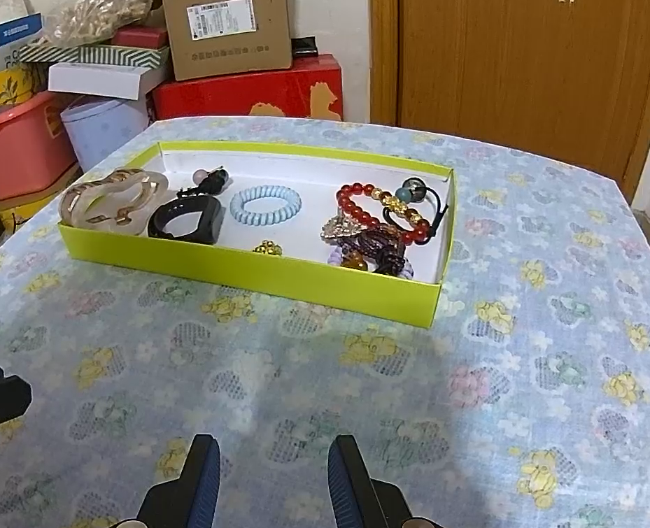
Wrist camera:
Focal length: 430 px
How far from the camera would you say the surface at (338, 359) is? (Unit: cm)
22.5
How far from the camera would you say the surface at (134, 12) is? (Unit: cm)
67.9
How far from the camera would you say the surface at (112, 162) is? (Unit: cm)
45.0
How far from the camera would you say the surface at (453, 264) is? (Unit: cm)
29.0
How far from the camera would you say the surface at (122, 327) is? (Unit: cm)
24.3
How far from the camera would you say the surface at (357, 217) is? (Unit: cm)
32.1
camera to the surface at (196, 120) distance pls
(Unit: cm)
53.2
